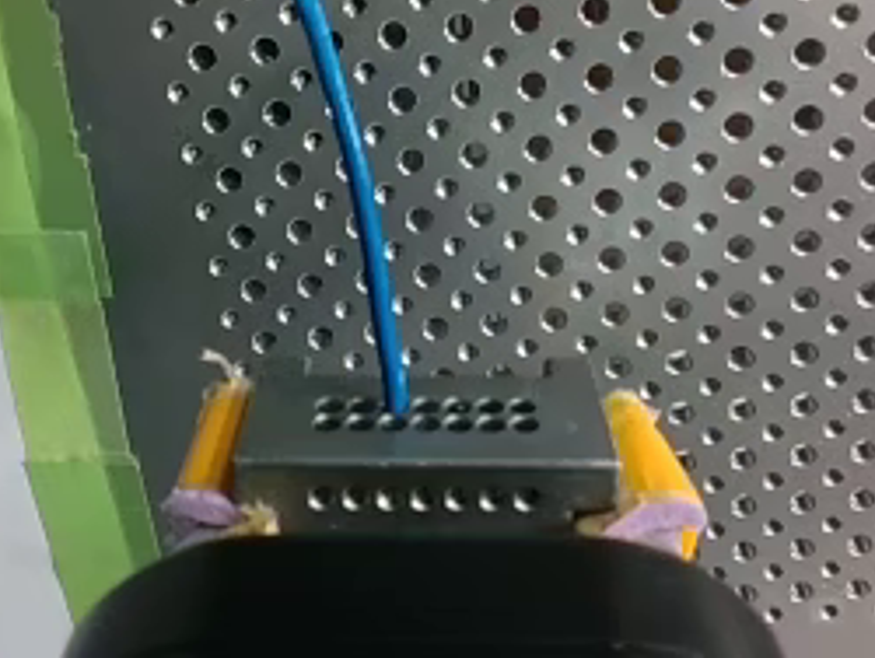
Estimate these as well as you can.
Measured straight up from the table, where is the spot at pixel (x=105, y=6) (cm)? 0.0
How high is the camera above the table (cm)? 31.6
